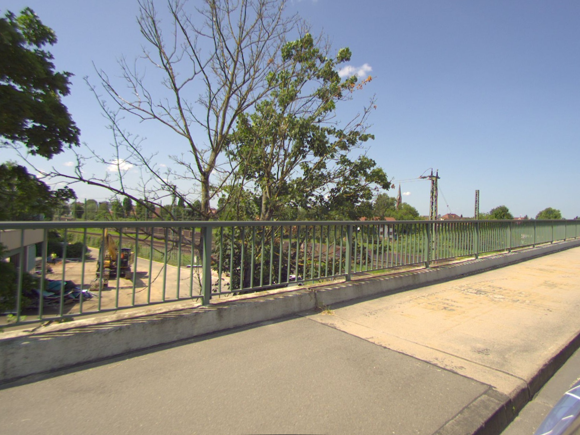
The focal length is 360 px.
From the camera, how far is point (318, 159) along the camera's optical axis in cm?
940

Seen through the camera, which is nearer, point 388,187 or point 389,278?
point 388,187

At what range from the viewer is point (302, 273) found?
33.4ft

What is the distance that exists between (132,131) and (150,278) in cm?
4049

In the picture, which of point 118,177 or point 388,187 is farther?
point 388,187

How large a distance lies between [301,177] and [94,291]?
32.5 meters

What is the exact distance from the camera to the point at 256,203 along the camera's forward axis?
9.91 metres

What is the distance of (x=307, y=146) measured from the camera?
27.0 feet

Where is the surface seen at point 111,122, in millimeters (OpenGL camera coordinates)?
(-3237, 1647, -6459)

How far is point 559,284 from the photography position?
702 cm

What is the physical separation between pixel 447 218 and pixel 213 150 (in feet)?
18.4

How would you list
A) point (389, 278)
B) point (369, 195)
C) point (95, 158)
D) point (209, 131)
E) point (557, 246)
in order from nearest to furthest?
point (95, 158), point (209, 131), point (369, 195), point (557, 246), point (389, 278)

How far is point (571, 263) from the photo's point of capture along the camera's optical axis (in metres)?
9.72

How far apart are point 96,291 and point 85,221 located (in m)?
36.8

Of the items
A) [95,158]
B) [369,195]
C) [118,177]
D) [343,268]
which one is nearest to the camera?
[95,158]

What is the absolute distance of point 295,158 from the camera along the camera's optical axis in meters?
8.62

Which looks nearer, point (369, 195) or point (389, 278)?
point (369, 195)

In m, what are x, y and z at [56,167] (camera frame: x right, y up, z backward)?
(-5.00, 1.03, -7.66)

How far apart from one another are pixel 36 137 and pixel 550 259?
497 inches

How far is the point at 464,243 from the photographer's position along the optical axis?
27.2 feet

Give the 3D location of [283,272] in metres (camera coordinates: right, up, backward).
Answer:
(-0.19, -1.51, -10.29)

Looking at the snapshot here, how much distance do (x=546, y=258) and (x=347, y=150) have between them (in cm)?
660

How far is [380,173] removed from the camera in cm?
934
